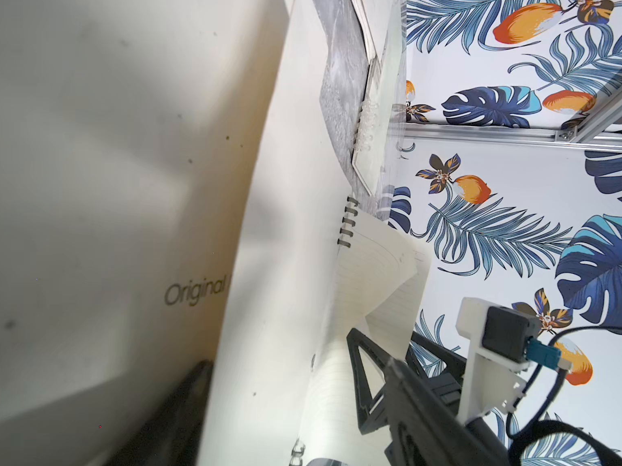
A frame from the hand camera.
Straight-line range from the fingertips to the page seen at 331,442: 0.21 m.
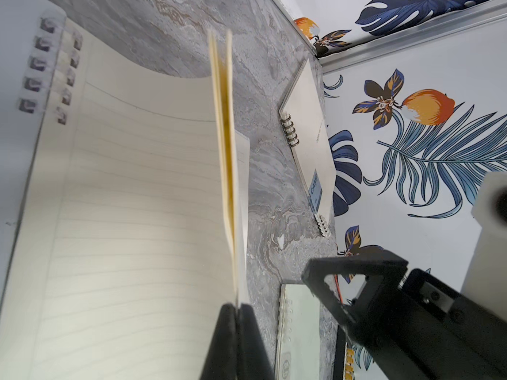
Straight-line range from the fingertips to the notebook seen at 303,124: 0.35 m.
